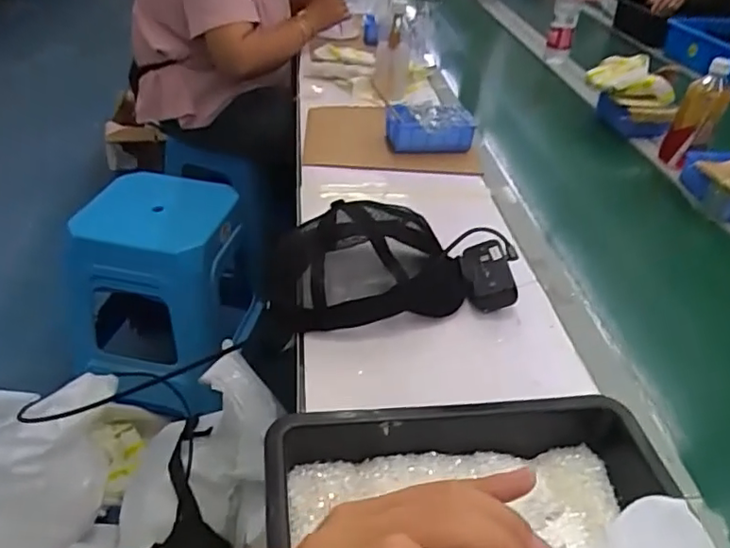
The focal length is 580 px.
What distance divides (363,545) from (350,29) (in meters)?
1.445

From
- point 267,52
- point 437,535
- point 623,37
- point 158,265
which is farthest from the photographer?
point 623,37

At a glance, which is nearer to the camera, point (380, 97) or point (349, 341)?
point (349, 341)

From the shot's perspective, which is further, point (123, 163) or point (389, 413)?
point (123, 163)

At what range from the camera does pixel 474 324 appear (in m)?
0.658

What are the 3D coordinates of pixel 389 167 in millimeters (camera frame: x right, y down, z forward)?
(42, -179, 984)

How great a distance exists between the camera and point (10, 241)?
1171 millimetres

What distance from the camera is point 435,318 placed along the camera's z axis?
651 mm

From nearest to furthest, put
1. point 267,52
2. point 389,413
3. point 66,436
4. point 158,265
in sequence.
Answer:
point 389,413 → point 66,436 → point 158,265 → point 267,52

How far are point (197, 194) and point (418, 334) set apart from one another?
0.783 metres

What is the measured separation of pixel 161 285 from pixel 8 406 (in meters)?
0.399

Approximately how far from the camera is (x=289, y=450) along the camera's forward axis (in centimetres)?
41.6

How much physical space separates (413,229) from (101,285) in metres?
0.759

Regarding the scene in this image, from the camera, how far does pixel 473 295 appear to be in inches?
25.89

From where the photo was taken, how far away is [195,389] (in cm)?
126.0

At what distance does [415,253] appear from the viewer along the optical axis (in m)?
0.771

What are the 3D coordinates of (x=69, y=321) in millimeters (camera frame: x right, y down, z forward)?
(-620, 100, 1223)

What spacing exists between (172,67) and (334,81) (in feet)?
1.438

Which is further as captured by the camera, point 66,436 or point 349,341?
point 66,436

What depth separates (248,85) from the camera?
1380 mm

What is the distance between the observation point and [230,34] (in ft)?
4.243

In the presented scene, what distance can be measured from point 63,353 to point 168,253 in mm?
346

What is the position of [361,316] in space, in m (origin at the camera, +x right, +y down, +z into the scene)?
(-0.004, 0.043, 0.603)
